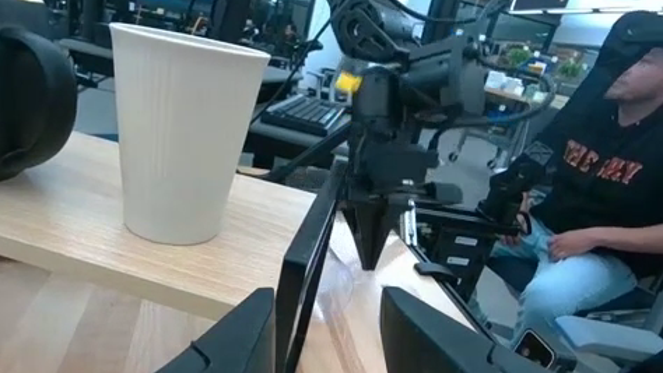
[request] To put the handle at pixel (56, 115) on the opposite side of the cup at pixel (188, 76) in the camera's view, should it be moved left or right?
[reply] Right.
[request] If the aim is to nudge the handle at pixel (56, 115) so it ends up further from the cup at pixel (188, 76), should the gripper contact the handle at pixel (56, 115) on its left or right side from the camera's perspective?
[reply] Right.
